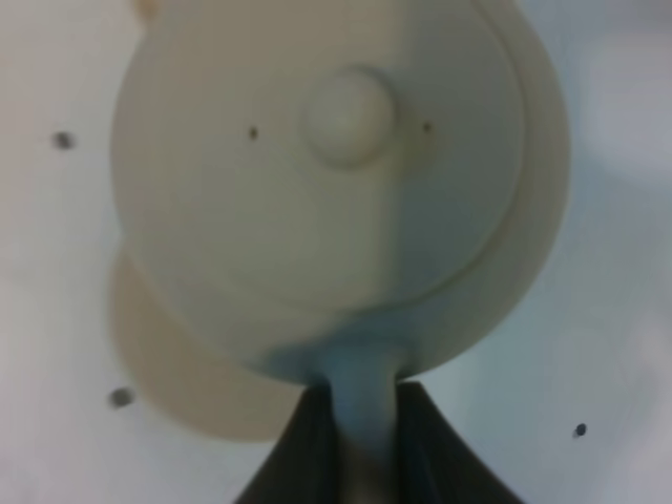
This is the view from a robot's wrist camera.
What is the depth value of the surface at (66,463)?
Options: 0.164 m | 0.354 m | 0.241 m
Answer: 0.241 m
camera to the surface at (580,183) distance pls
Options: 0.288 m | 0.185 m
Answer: 0.288 m
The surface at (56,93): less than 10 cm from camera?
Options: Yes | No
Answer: No
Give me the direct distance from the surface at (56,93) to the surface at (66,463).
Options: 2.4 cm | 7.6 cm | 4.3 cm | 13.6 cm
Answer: 13.6 cm
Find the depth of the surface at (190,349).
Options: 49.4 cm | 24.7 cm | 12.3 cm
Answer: 24.7 cm
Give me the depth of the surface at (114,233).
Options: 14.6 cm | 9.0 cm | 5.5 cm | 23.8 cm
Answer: 23.8 cm
